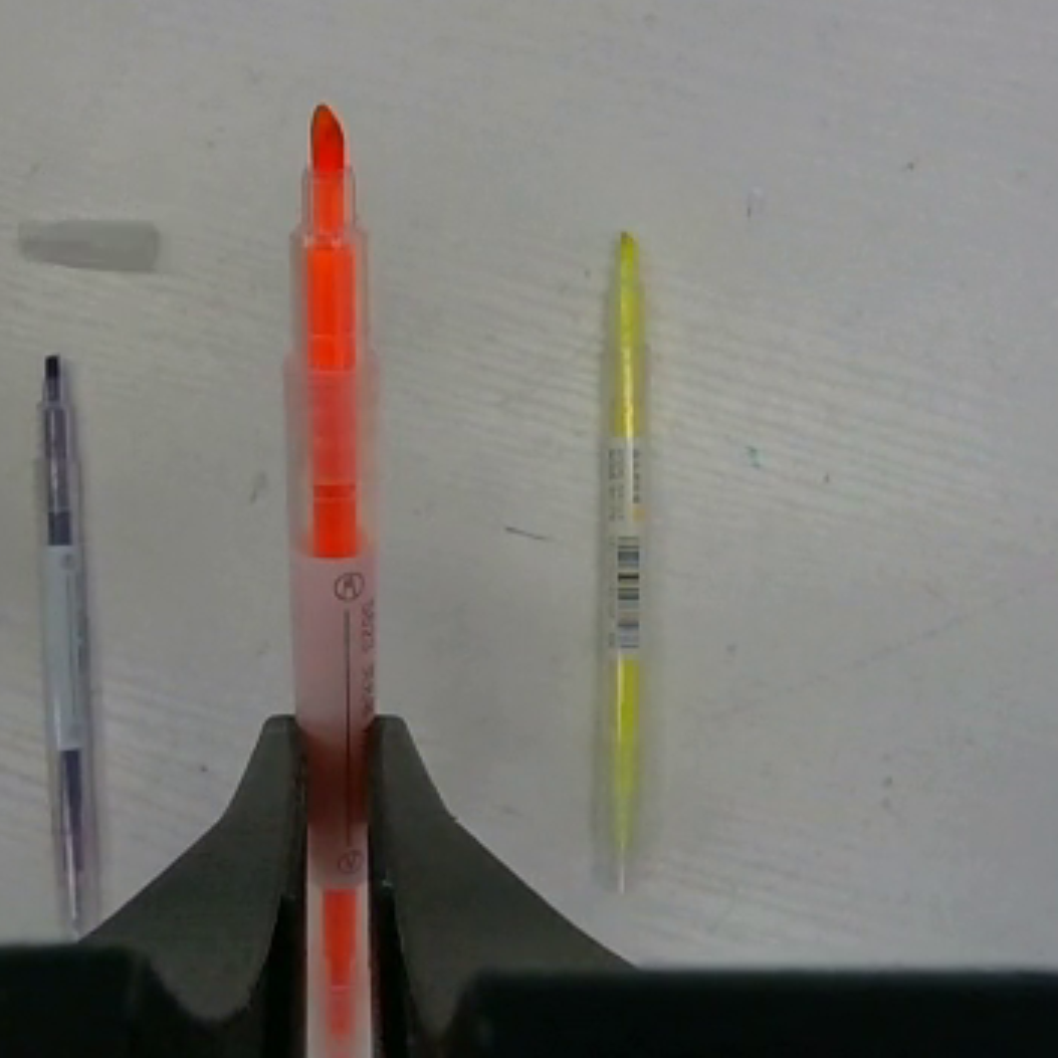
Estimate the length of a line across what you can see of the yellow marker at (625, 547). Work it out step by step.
True size: about 14.5 cm
Edges: (618, 887), (632, 239)
Size in pixels = sqrt((632 - 618)^2 + (887 - 239)^2) = 648 px
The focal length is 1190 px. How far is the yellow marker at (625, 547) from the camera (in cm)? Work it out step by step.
Depth = focal length * true size / size in pixels = 1190 * 14.5 / 648 = 26.6 cm
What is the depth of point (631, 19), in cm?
26.1
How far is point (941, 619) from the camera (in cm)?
25.7
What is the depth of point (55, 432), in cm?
28.2
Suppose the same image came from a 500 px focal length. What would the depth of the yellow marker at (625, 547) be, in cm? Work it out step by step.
Depth = focal length * true size / size in pixels = 500 * 14.5 / 648 = 11.2 cm
